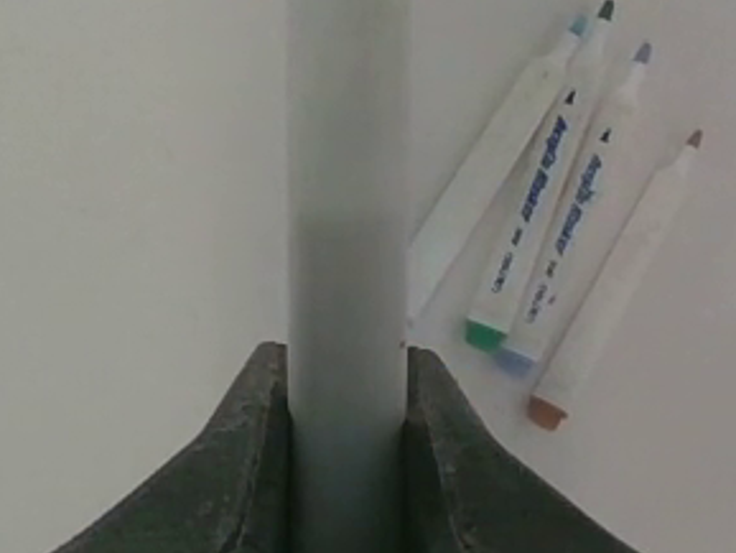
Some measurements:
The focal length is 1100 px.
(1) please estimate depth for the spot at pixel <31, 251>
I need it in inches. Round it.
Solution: Looks like 10 inches.
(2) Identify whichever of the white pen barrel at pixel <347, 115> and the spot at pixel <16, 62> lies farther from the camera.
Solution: The spot at pixel <16, 62> is the farther one.
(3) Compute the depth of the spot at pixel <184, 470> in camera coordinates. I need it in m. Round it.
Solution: Around 0.10 meters.
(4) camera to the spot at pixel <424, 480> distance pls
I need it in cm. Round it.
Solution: About 10 centimeters from the camera.
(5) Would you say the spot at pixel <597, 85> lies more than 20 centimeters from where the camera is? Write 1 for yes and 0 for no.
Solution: 1
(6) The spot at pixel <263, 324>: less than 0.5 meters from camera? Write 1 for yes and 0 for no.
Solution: 1
